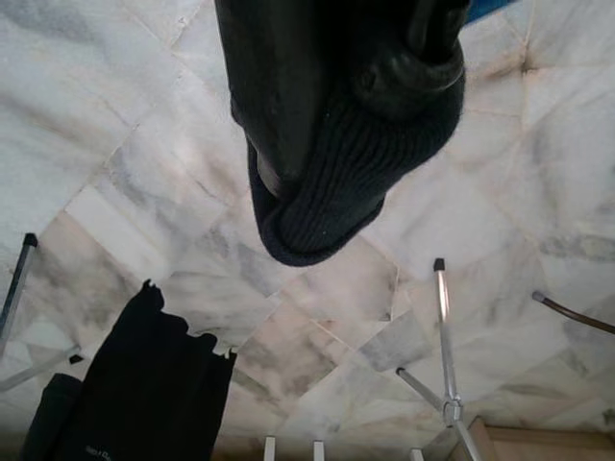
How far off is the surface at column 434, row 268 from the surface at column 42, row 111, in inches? Around 38.5 in.
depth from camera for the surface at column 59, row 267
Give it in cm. Around 102.9 cm.
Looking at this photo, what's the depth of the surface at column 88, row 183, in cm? Around 89.8 cm.
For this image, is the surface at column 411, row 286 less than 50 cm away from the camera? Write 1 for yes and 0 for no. 0
